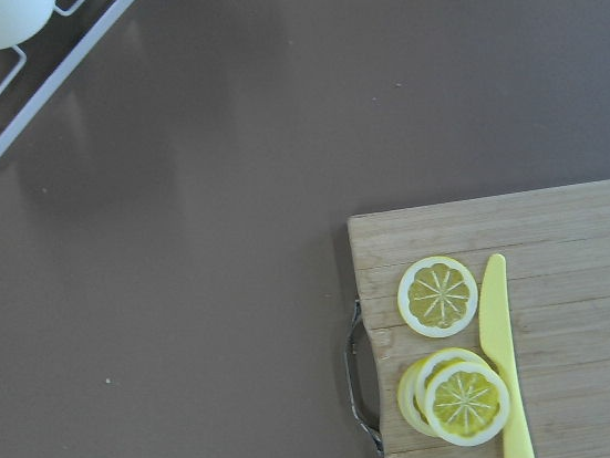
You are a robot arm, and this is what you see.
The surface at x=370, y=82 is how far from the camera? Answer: 403 mm.
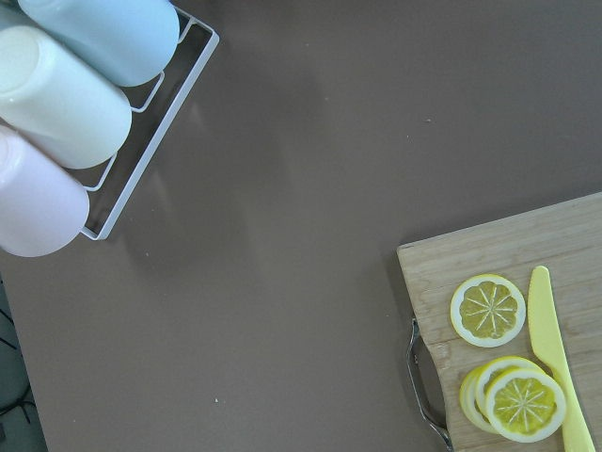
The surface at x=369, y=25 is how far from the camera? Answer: 384 mm.
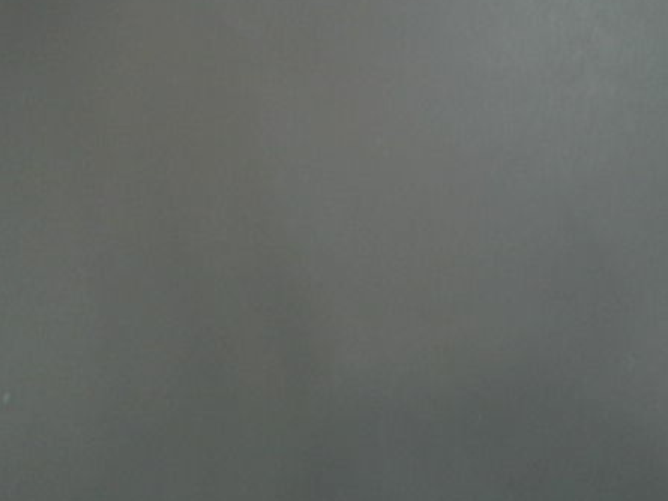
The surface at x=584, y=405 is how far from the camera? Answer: 217 mm.
